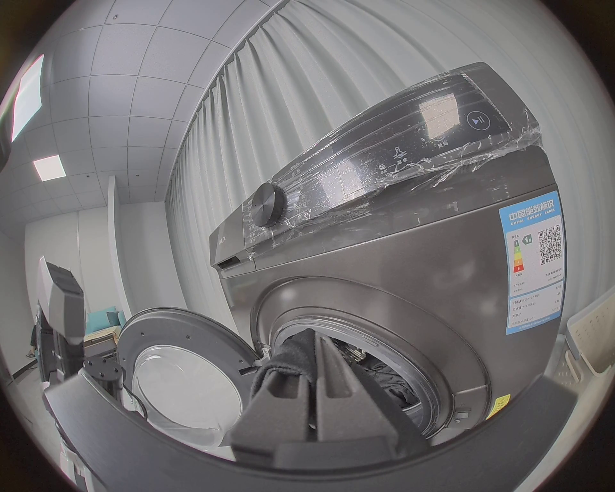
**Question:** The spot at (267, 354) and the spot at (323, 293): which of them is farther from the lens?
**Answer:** the spot at (267, 354)

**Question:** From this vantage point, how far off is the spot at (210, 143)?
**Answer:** around 1332 millimeters

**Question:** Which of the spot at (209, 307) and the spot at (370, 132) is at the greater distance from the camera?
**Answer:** the spot at (209, 307)

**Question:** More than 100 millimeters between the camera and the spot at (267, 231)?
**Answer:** yes

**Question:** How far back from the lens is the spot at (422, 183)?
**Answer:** around 109 millimeters

